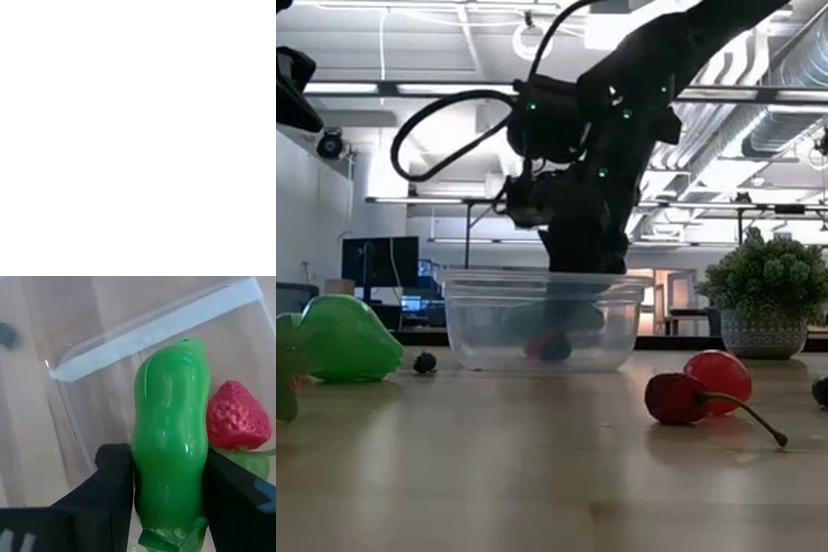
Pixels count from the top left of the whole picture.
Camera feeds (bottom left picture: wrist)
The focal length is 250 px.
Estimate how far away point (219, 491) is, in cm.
8.0
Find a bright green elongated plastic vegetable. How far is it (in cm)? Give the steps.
Position in the image: (170, 448)
Opposite edges: (132, 444), (207, 445)
Span in the image = √((207 − 132)² + (445 − 444)²) = 75 px
Physical span ≈ 2.8 cm
Depth = focal length × physical span / span in the image = 250 × 2.8 / 75 = 9.3 cm
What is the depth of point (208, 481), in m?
0.090
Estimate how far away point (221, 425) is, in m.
0.107
